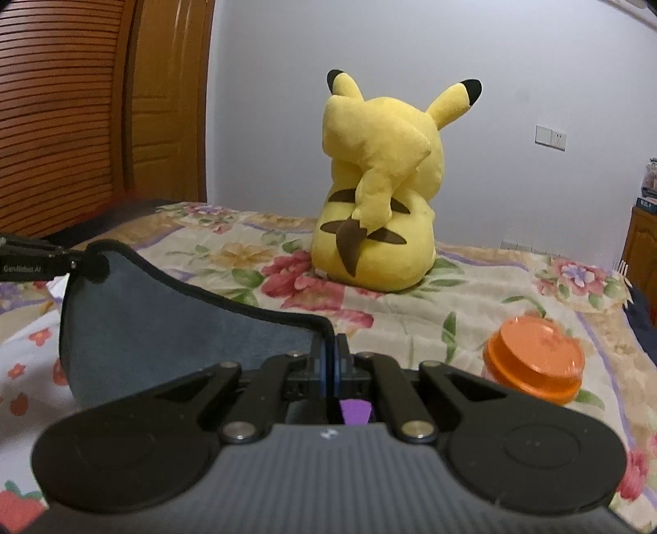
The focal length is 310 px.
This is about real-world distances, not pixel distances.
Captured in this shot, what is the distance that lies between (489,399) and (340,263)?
1.513 feet

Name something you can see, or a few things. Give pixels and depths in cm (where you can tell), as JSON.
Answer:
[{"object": "orange-lidded jar", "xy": [533, 361], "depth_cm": 15.2}, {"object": "wooden headboard", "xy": [61, 123]}, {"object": "cloth", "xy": [172, 328], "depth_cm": 17.5}]

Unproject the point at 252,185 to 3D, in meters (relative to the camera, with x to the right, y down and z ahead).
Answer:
(-0.472, -0.511, 1.751)

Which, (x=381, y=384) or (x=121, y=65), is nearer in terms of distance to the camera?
(x=381, y=384)

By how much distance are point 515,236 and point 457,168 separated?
0.449 meters

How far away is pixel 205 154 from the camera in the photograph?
175.3cm

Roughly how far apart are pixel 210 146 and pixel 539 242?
201.5cm

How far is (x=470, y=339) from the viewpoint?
16.31 inches

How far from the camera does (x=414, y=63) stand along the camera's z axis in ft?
3.862

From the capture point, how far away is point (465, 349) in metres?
0.393

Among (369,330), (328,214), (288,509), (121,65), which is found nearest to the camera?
(288,509)

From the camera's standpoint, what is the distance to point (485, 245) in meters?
1.398

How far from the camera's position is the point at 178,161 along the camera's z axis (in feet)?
5.138

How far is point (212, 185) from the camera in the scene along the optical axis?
185.5cm

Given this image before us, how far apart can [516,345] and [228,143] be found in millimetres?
1898

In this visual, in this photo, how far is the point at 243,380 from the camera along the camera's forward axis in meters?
0.085

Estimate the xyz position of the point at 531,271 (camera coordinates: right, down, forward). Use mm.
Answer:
(483, 3, 617)

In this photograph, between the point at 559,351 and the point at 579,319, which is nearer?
the point at 559,351
